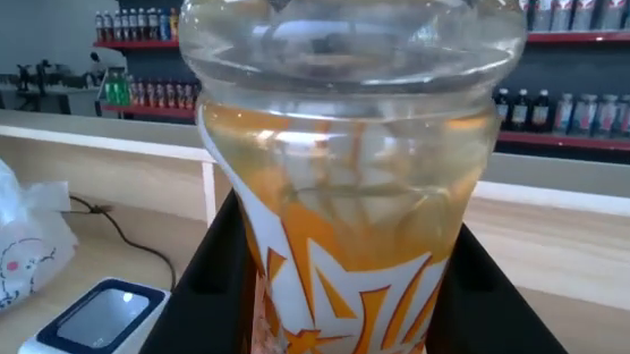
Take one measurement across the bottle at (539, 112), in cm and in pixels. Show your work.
True span ≈ 16.8 cm
Edge pixels: (539, 91), (539, 132)
Span in pixels = 132 - 91 = 41 px
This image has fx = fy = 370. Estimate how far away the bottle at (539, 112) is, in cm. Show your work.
Depth = focal length × true span / span in pixels = 370 × 16.8 / 41 = 151.6 cm
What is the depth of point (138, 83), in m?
2.223
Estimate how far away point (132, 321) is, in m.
0.316
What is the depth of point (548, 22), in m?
1.459
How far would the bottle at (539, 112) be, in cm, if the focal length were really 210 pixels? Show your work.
Depth = focal length × true span / span in pixels = 210 × 16.8 / 41 = 86.0 cm
